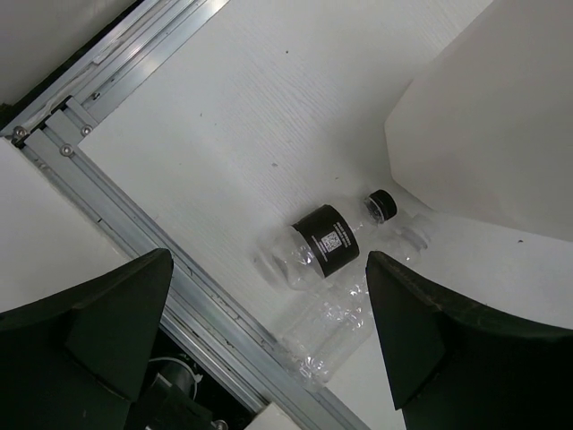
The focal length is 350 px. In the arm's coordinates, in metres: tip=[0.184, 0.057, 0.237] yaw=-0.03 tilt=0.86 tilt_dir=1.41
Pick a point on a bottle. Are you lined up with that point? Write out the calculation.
Bottle: at (325, 241)
Where the gripper would land, going straight down: (244, 226)
Offset right in the picture ≈ 0.071 m
Offset up in the picture ≈ -0.011 m
Picture right, in the arm's axes = (cos(yaw), sin(yaw)) = (cos(-0.03), sin(-0.03)) = (1.000, -0.030)
Picture up, in the arm's axes = (-sin(yaw), cos(yaw)) = (0.030, 1.000)
Move = offset right * picture right + offset up * picture up = 0.071 * (1.000, -0.030) + (-0.011) * (0.030, 1.000) = (0.071, -0.013) m
New position = tip + move = (0.184, 0.057) + (0.071, -0.013) = (0.255, 0.044) m
Distance to move = sqrt(0.071^2 + (-0.013)^2) = 0.072 m
Lined up (within 0.02 m)? 0.072 >= 0.02, so no
